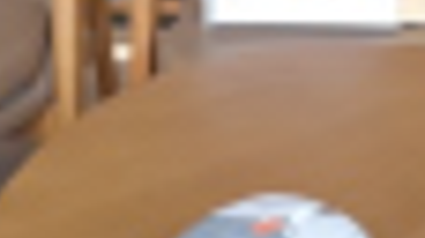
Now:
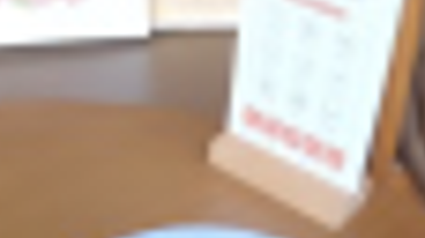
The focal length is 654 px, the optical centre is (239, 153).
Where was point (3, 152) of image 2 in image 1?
[393, 72]
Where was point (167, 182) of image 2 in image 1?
out of view
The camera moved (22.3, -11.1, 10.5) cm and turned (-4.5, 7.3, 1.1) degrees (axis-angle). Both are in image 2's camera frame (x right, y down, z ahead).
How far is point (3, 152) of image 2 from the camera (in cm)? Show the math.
In image 1: (393, 72)
Lens distortion: too large to triangulate
Depth: about 43.7 cm
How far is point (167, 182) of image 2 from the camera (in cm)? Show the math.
In image 1: out of view, so can't triangulate
Depth: about 42.9 cm
